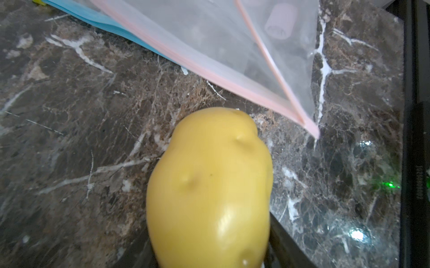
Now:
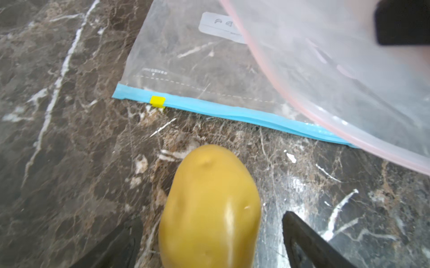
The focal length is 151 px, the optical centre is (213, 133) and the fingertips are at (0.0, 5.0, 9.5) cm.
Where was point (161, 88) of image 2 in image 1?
out of view
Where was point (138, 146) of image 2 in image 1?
[28, 26]
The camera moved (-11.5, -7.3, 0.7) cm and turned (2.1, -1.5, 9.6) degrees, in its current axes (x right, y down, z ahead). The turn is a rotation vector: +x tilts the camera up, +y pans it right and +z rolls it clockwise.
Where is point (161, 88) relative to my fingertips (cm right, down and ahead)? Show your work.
In image 1: out of view, so can't triangulate
Depth: about 16.4 cm
Right of the camera: about -5.6 cm
Down from the camera: about -4.5 cm
From the fingertips = (right, down, depth) - fingertips = (-5.6, -4.5, 16.4) - (0.0, 5.0, 9.5) = (-5.6, -9.5, 6.9) cm
Between the fingers? no
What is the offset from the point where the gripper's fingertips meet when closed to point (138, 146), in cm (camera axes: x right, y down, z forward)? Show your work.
In image 1: (28, 26)
Lens distortion: small
With the camera's turn undone = (28, 26) rotated by (-2.1, 1.5, -9.6) degrees = (27, 67)
Shift in x = 27 - 138 = -111 px
Pixels from centre = 27 - 213 = -186 px
Depth = (focal length * move right - pixels from centre * move ahead) / shift = (151 * (-11.5) - (-186) * 0.7) / (-111) = (-1736.5 - (-130.2)) / (-111) = -1606.3 / (-111) = 14.5 cm
Right of the camera = (x - centre x) * depth / focal length = (138 - 213) * 14.5 / 151 = -7.2 cm
Down from the camera = (y - centre y) * depth / focal length = (146 - 133) * 14.5 / 151 = 1.2 cm
From the fingertips = (right, down, depth) - fingertips = (-7.2, 1.2, 14.5) - (0.0, 5.0, 9.5) = (-7.2, -3.8, 5.0) cm
Between the fingers? no
